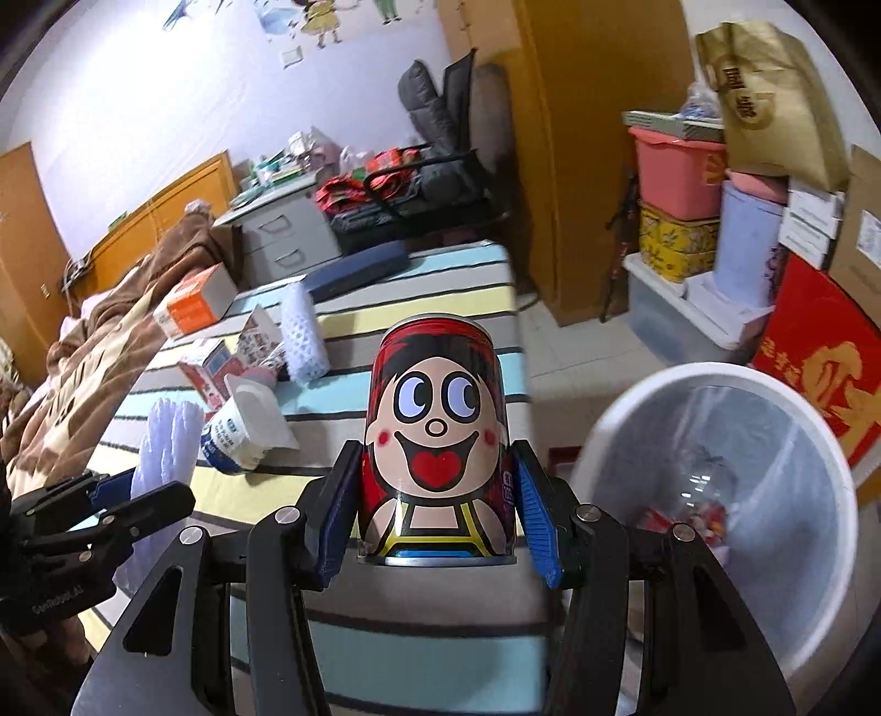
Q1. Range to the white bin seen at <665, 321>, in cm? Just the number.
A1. 72.9

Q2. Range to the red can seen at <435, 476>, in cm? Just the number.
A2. 8.8

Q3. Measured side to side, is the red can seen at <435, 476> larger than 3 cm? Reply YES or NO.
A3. YES

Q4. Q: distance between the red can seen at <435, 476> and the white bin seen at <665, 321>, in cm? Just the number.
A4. 89.7

